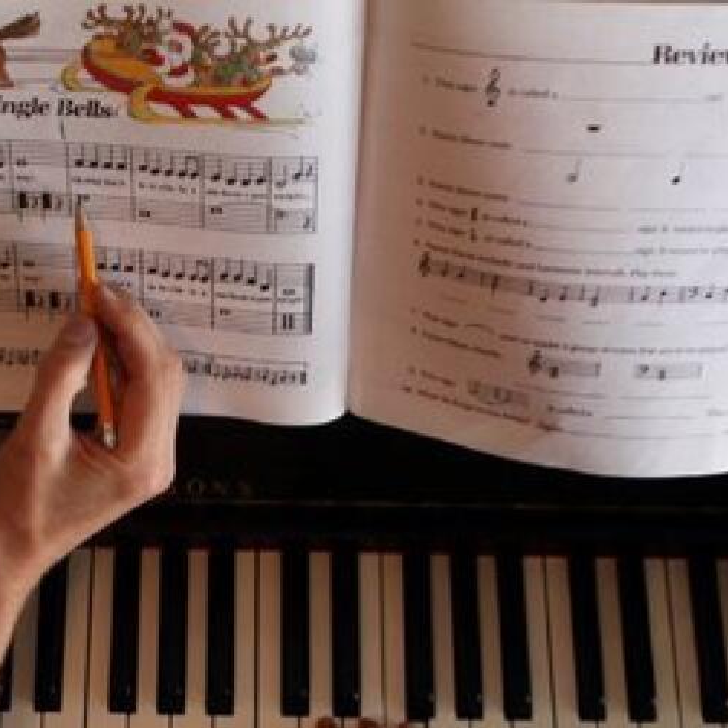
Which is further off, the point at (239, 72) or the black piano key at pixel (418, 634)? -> The black piano key at pixel (418, 634).
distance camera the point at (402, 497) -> 102.2 centimeters.
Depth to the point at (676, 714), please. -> 105.4 centimeters.
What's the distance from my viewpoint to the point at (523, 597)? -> 106.5 centimeters.
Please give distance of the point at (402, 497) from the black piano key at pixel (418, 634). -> 8.1 centimeters.
